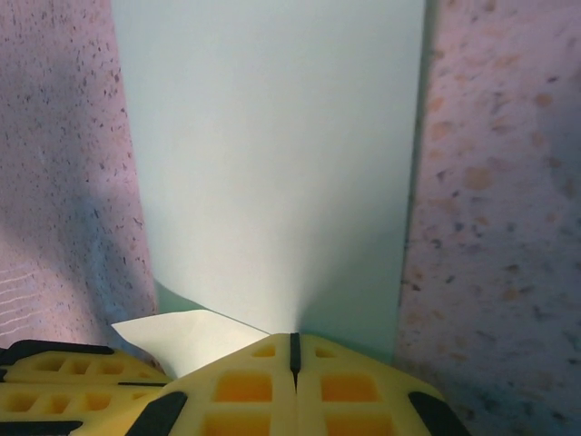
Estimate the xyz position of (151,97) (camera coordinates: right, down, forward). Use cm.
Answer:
(-4.7, -4.2, 11.8)

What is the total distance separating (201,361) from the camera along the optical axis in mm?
130

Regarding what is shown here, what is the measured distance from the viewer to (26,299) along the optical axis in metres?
0.301

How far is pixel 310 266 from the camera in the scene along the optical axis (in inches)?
3.45

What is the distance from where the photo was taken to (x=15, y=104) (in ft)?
0.700

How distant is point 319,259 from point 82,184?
14.1 centimetres

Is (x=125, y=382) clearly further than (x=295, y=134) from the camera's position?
Yes

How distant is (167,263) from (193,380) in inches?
2.90

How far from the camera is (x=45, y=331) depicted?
281 mm

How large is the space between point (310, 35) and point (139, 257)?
0.113m

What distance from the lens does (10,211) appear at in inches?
10.89

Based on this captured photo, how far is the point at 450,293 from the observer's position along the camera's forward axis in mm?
67

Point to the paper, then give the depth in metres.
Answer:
(272,155), 0.089 metres

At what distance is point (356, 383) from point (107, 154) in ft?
0.436

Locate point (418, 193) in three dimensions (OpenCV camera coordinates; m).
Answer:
(0.024, -0.005, 0.067)

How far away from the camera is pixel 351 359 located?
75 millimetres

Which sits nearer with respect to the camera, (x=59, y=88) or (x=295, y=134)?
(x=295, y=134)

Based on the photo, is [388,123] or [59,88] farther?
[59,88]
